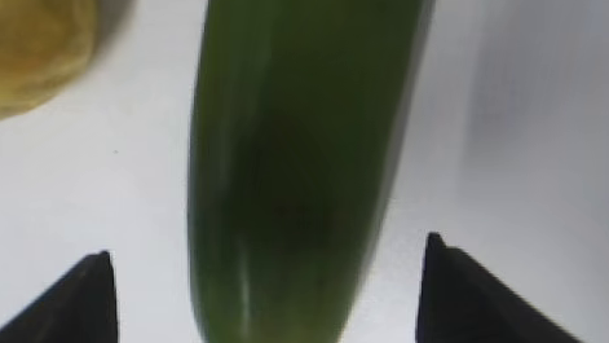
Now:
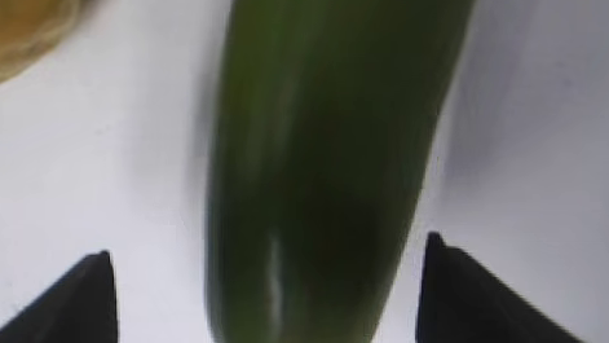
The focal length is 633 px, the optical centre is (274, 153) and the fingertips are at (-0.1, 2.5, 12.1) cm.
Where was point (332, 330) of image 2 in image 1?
[299, 323]
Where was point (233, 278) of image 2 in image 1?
[207, 276]
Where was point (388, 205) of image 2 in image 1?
[346, 207]
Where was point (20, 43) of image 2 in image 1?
[35, 76]
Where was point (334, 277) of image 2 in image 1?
[291, 272]
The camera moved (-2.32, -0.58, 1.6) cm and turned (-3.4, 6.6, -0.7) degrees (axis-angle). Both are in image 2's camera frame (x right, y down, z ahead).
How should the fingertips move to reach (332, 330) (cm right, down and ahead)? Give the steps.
Match in image 1: (299, 323)
Lens distortion: small
With the camera's turn undone = (299, 323) rotated by (3.4, -6.6, 0.7) degrees = (224, 283)
Disparity in x = 224 - 332 = -108 px
Pixels from centre = 224 - 274 = -50 px
Depth = (focal length × move right - pixels from centre × move ahead) / disparity = (633 × (-2.32) - (-50) × 1.6) / (-108) = (-1468.56 - (-80)) / (-108) = -1388.56 / (-108) = 12.9 cm
Right of the camera = (x - centre x) × depth / focal length = (332 - 274) × 12.9 / 633 = 1.2 cm
Down from the camera = (y - centre y) × depth / focal length = (330 - 153) × 12.9 / 633 = 3.6 cm
Offset = (right, down, depth) - fingertips = (1.2, 3.6, 12.9) - (-0.1, 2.5, 12.1) = (1.3, 1.1, 0.8) cm
Would closing now pinch that exact spot? maybe
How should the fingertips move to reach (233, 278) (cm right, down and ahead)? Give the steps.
Match in image 1: (207, 276)
Lens distortion: small
With the camera's turn undone = (207, 276) rotated by (3.4, -6.6, 0.7) degrees = (132, 238)
Disparity in x = 132 - 233 = -101 px
Pixels from centre = 132 - 274 = -142 px
Depth = (focal length × move right - pixels from centre × move ahead) / disparity = (633 × (-2.32) - (-142) × 1.6) / (-101) = (-1468.56 - (-227.2)) / (-101) = -1241.36 / (-101) = 12.3 cm
Right of the camera = (x - centre x) × depth / focal length = (233 - 274) × 12.3 / 633 = -0.8 cm
Down from the camera = (y - centre y) × depth / focal length = (278 - 153) × 12.3 / 633 = 2.4 cm
Offset = (right, down, depth) - fingertips = (-0.8, 2.4, 12.3) - (-0.1, 2.5, 12.1) = (-0.7, -0.1, 0.2) cm
Would closing now pinch that exact spot? yes
